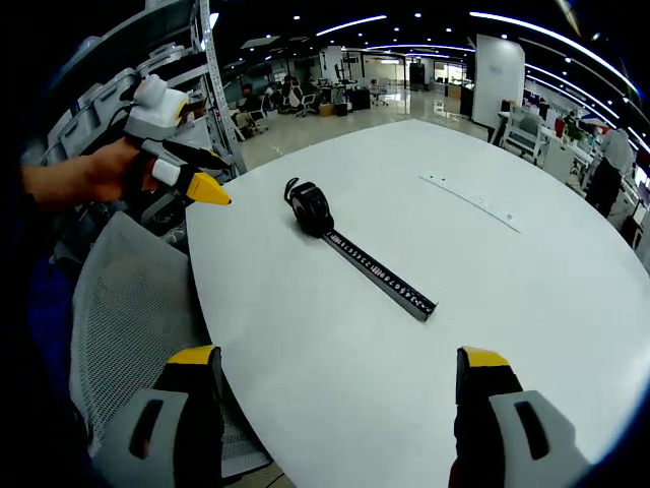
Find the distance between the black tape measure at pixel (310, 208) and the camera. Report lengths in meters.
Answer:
0.359 metres
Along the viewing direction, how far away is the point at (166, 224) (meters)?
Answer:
1.249 metres
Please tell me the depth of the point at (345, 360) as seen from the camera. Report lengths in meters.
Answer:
0.238 metres
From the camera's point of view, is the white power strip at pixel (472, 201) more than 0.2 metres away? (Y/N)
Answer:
Y
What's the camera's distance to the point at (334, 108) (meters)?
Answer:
4.211 metres
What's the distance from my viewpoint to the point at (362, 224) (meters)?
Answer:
0.405 metres
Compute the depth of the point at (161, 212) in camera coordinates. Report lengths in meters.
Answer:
1.280 metres
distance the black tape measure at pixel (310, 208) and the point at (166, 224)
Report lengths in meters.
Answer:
1.509 metres
